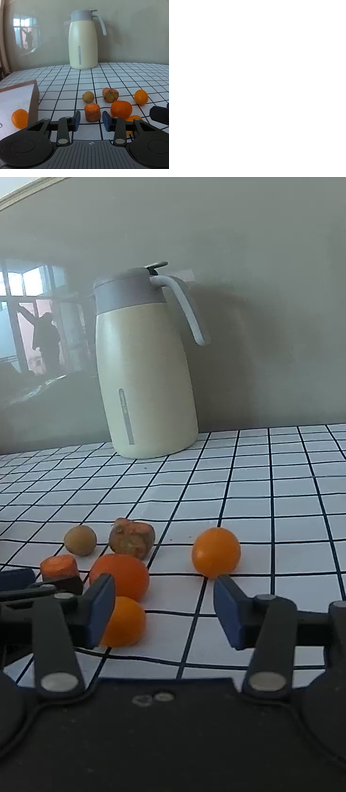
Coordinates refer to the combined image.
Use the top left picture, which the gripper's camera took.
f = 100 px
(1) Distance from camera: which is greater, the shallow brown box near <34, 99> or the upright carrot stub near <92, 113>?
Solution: shallow brown box
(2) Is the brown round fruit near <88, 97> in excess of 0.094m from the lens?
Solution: yep
